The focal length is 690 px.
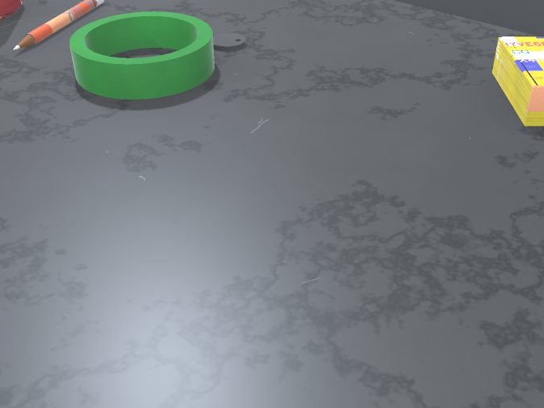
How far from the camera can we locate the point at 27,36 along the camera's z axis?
0.508 meters

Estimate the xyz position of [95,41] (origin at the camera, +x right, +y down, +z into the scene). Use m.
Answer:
(-0.123, -0.113, 0.480)

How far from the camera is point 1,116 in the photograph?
42.1cm

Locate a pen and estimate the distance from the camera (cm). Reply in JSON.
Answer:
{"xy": [57, 23], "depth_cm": 53.3}

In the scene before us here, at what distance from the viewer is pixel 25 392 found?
247mm

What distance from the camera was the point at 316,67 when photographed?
1.560 ft

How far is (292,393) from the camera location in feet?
0.802

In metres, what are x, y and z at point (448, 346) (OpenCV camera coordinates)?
(0.067, 0.054, 0.262)

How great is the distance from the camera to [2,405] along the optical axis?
0.795 ft

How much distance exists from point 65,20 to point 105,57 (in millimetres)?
133

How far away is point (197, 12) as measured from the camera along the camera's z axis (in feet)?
1.867

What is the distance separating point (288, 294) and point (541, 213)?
0.445 ft

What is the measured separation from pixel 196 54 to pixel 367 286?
220mm

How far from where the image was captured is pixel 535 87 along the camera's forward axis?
0.387 meters
